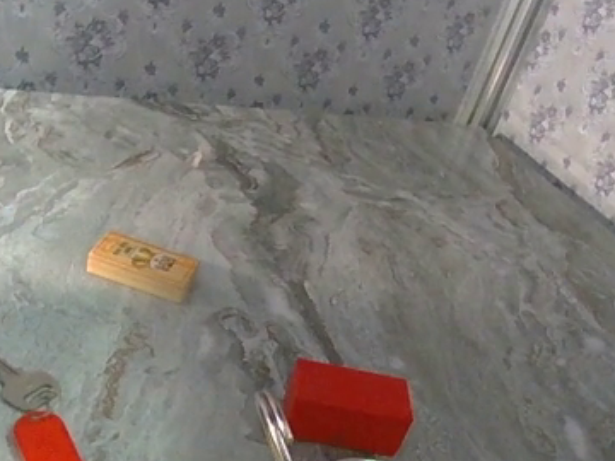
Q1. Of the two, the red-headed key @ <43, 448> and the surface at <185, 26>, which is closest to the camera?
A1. The red-headed key @ <43, 448>

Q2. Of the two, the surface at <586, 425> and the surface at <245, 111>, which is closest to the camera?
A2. The surface at <586, 425>

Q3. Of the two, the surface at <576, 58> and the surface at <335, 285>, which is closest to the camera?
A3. The surface at <335, 285>

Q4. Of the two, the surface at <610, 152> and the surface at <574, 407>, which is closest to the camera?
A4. The surface at <574, 407>

